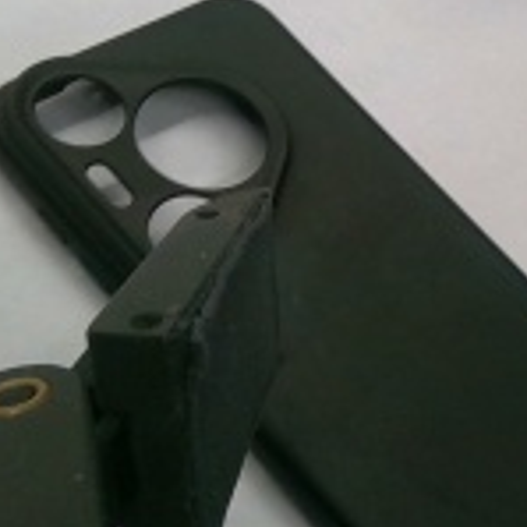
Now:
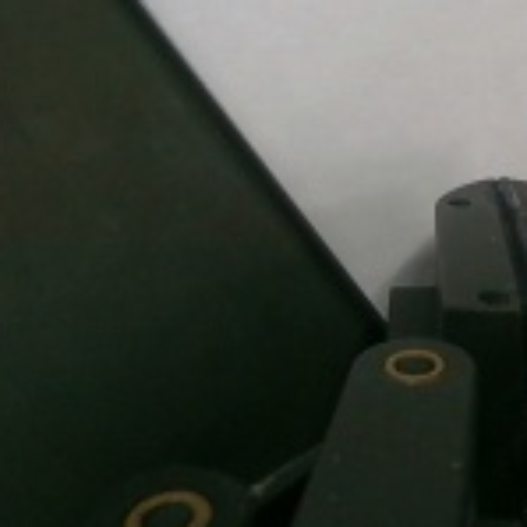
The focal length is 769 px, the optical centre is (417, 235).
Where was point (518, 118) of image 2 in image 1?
out of view
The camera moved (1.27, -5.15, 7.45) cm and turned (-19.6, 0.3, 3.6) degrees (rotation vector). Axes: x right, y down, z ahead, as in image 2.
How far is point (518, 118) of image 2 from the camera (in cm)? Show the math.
Match in image 1: out of view, so can't triangulate
Estimated depth: about 12.1 cm
